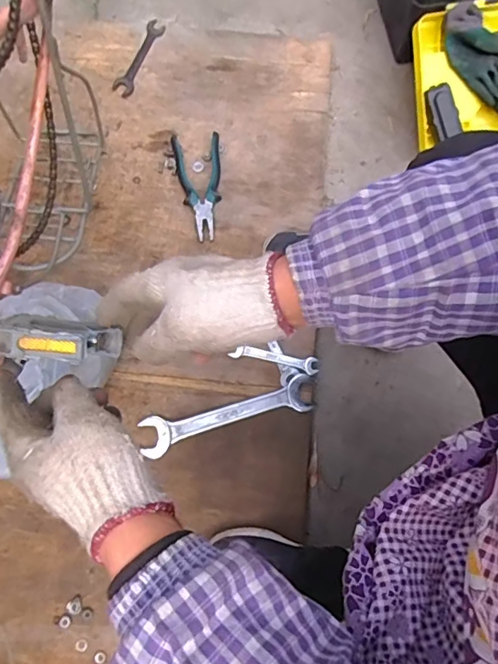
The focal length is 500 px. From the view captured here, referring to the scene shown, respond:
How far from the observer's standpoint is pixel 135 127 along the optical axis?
35.20 inches

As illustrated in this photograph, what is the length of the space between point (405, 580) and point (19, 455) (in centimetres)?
28.1

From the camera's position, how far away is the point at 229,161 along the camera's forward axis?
0.885 meters

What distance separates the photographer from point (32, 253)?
0.844 m

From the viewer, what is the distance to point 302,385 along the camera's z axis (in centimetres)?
79.3

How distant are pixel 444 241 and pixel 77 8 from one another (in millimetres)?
985

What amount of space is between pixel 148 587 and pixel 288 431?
0.516 m

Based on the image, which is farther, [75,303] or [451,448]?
[75,303]

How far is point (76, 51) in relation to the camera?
0.917m

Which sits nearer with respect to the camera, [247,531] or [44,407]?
[44,407]

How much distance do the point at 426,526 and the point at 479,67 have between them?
79.4 cm

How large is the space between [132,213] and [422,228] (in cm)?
65.3

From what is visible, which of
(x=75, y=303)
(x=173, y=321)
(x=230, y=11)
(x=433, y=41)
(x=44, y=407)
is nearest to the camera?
(x=173, y=321)

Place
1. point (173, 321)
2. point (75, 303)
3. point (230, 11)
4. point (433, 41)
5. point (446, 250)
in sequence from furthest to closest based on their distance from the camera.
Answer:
point (230, 11) > point (433, 41) > point (75, 303) > point (173, 321) > point (446, 250)

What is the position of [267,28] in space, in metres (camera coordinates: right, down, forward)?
(0.036, -0.583, 0.967)

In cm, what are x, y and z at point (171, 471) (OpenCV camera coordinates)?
(-11.8, 21.0, 76.1)

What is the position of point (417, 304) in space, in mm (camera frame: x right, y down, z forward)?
(103, -17, 309)

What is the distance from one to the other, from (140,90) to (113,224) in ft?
0.856

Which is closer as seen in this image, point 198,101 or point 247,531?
point 247,531

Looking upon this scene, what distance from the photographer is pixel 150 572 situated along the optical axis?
0.941 ft

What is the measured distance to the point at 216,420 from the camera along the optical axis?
2.561ft

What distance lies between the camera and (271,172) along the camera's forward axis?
2.893ft

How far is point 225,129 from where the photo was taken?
89.8cm
